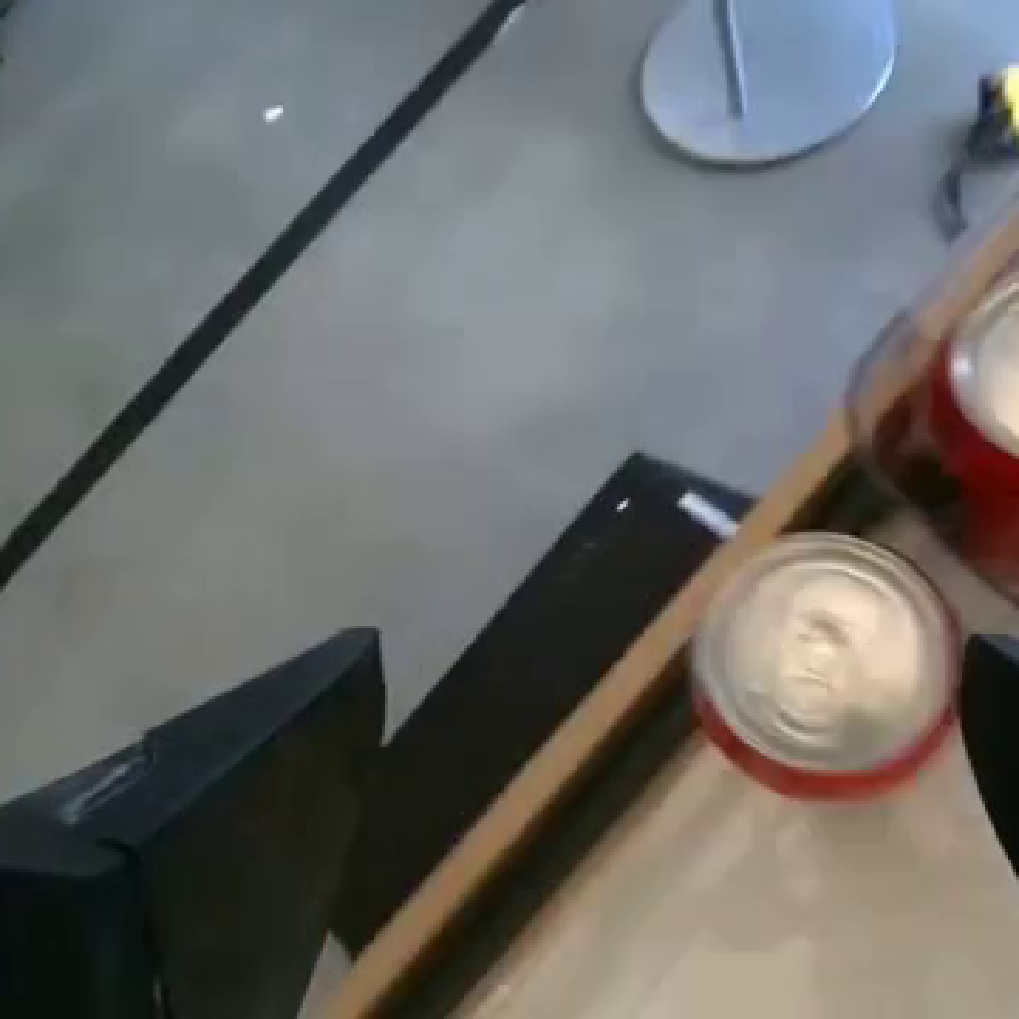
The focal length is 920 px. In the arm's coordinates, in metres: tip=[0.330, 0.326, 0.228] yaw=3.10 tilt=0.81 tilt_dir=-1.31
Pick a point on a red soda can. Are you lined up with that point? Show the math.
Red soda can: at (825, 658)
Spot straight below the gripper: (760, 792)
Error right in the picture ≈ 0.018 m
Error up in the picture ≈ 0.028 m
Picture right, in the arm's axes = (cos(yaw), sin(yaw)) = (cos(3.10), sin(3.10)) = (-0.999, 0.042)
Picture up, in the arm's axes = (-sin(yaw), cos(yaw)) = (-0.042, -0.999)
Move = error right × picture right + error up × picture up = 0.018 × (-0.999, 0.042) + 0.028 × (-0.042, -0.999) = (-0.019, -0.027) m
New position = tip + move = (0.330, 0.326) + (-0.019, -0.027) = (0.311, 0.299) m
Distance to move = √((-0.019)² + (-0.027)²) = 0.033 m
Lined up (within 0.02 m)? 0.033 ≥ 0.02, so no
